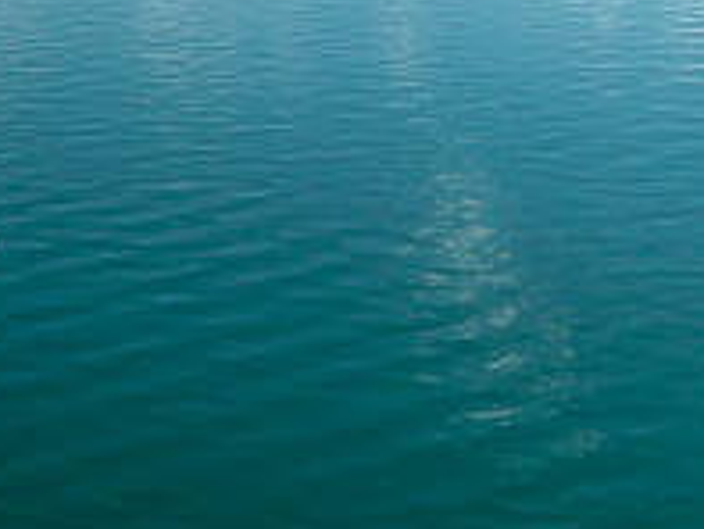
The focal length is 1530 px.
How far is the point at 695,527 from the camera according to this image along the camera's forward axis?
2711 centimetres

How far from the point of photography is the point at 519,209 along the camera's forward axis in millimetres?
39697

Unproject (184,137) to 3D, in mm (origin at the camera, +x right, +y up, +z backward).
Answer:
(-4901, 3704, -44459)

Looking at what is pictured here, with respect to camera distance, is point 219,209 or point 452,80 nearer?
point 219,209

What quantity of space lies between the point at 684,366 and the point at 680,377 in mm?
471

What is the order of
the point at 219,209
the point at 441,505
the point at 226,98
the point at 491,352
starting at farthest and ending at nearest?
the point at 226,98 → the point at 219,209 → the point at 491,352 → the point at 441,505

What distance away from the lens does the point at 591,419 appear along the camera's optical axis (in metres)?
30.2

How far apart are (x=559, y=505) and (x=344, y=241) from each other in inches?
470

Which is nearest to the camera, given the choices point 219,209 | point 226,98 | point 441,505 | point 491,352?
point 441,505

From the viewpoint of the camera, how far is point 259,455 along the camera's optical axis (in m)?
29.1

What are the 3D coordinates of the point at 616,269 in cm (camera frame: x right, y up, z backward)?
(621, -10, -3642)

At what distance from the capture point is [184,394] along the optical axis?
31100mm

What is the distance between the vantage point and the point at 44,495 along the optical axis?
2786cm

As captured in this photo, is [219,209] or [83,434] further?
[219,209]

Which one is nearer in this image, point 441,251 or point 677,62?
point 441,251

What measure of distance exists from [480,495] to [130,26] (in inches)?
1239

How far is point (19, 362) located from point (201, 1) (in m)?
28.1

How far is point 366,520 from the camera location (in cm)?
2720

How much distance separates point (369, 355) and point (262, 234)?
22.8 feet

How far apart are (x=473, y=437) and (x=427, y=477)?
1640mm

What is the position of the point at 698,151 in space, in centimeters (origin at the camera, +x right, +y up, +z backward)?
(975, 319, -4346)

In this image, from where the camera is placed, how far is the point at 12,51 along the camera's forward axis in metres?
52.0

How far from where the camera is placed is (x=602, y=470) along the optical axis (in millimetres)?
28677
